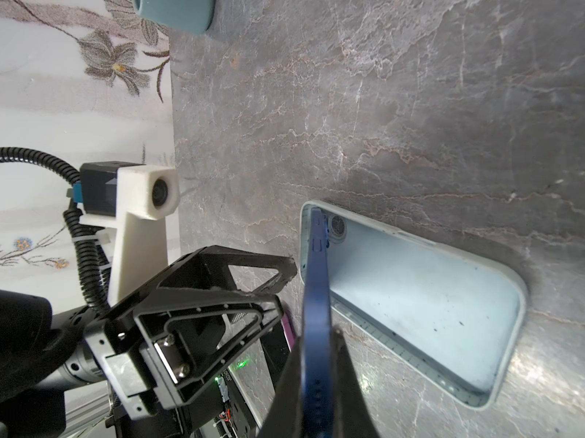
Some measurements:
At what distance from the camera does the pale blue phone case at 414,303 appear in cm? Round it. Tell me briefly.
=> About 15cm.
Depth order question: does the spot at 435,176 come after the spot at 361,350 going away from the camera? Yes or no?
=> no
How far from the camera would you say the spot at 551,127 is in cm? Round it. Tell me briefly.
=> Roughly 9cm.
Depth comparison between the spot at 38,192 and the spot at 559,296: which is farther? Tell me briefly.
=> the spot at 38,192
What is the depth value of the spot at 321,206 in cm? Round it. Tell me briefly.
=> Its depth is about 20cm.
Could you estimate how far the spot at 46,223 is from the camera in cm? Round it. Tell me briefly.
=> 51cm, roughly.
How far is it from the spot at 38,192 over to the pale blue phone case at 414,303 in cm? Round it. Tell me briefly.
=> approx 63cm
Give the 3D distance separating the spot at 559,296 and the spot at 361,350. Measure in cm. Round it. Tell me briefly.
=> The distance is about 13cm.
